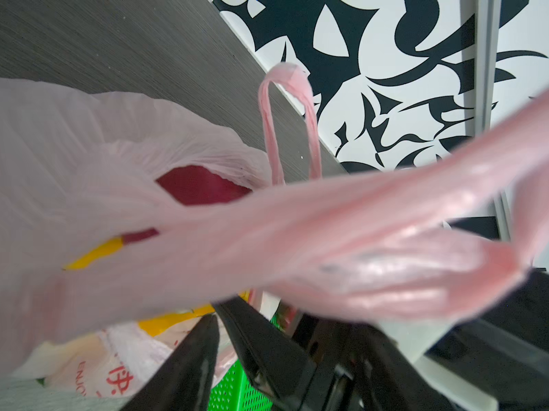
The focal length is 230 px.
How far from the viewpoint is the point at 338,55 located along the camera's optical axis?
19.93 inches

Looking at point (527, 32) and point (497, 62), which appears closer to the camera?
point (527, 32)

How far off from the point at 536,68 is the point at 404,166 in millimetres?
427

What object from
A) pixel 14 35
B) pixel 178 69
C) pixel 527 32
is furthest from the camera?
pixel 527 32

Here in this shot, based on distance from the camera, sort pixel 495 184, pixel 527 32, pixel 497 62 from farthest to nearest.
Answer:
1. pixel 497 62
2. pixel 527 32
3. pixel 495 184

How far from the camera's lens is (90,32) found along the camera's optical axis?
0.270 metres

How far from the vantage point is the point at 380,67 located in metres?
0.517

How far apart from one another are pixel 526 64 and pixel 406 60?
236 millimetres

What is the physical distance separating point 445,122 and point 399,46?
291mm

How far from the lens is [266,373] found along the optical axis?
0.107 m

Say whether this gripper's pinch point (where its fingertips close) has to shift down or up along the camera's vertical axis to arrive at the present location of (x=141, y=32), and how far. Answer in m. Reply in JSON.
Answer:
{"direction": "up", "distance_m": 0.271}

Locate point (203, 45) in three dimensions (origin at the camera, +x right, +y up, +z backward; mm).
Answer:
(-123, 262, -395)

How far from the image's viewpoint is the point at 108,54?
284mm

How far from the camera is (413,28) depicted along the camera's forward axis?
430mm

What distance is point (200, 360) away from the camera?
0.080 m

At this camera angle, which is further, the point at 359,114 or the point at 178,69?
the point at 359,114

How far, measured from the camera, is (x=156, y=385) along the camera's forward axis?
0.063 m

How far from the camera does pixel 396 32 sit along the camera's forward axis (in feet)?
1.447

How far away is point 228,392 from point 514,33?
0.728m

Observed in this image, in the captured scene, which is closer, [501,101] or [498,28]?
[498,28]

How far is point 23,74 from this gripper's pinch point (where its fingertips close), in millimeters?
324

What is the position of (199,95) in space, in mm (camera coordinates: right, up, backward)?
(-124, 173, -383)

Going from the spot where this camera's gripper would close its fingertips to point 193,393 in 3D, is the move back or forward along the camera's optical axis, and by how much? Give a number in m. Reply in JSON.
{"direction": "back", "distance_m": 0.017}

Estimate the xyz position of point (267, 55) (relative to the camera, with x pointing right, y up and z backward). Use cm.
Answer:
(-1.6, 33.1, -53.0)

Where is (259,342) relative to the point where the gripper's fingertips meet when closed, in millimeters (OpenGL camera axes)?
(-10, -15, -18)

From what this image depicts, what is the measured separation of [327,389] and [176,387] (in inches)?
2.92

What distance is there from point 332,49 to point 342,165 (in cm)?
46.4
